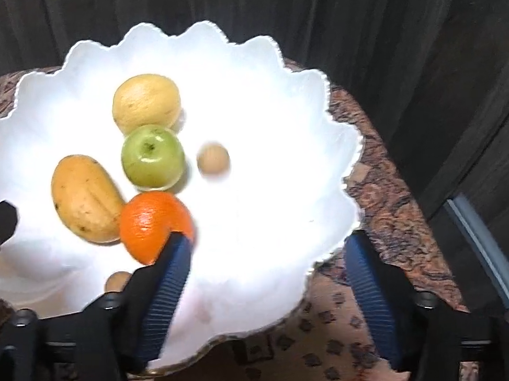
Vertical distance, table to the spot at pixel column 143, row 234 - 0.039 meters
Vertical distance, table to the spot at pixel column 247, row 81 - 0.040 meters
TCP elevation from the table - 0.087 meters
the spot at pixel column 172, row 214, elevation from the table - 0.042 meters
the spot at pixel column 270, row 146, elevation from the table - 0.020 meters
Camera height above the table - 0.207 meters
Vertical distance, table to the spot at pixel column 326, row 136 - 0.050 meters
